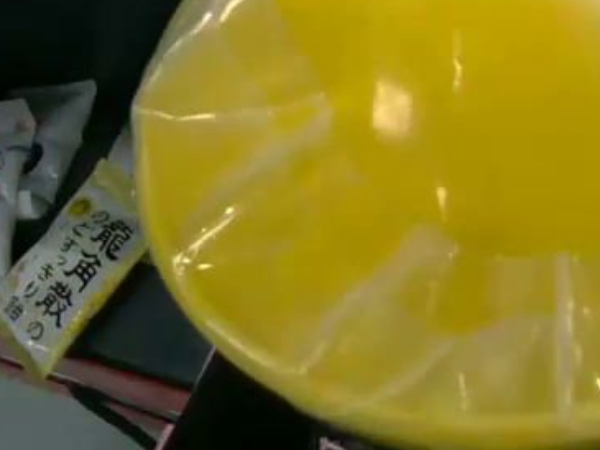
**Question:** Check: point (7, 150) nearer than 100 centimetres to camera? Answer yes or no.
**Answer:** Yes

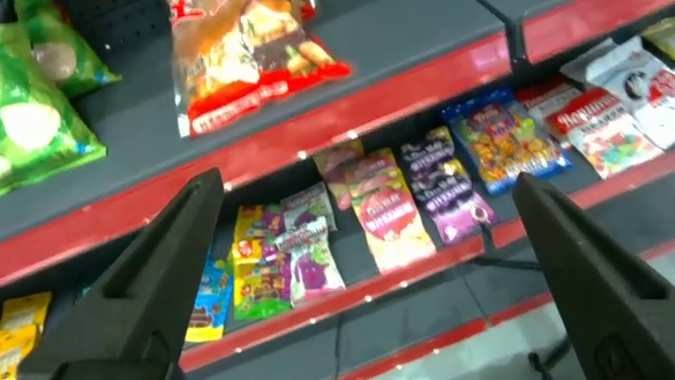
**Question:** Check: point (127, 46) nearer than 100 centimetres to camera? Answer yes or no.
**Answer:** Yes

